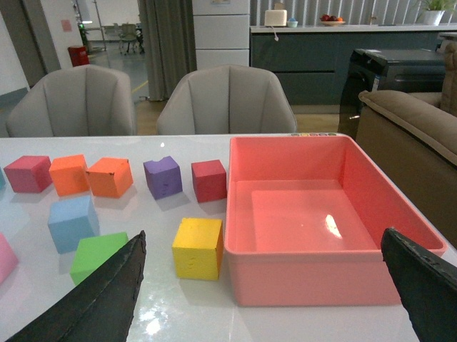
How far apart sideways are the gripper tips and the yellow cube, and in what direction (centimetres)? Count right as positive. -5.0
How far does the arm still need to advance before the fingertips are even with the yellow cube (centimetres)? 19.8
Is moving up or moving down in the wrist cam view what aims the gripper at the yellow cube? down
